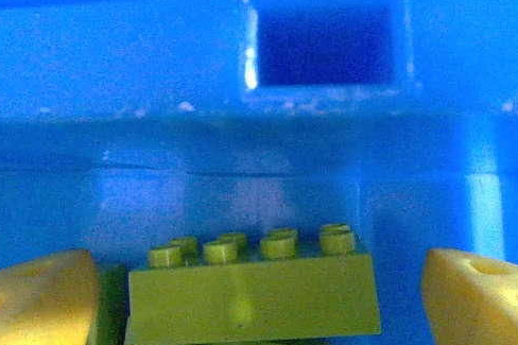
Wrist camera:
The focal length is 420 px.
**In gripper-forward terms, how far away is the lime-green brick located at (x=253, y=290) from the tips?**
0.6 cm

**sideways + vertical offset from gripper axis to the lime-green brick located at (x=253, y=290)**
left by 0.1 cm and down by 1.2 cm

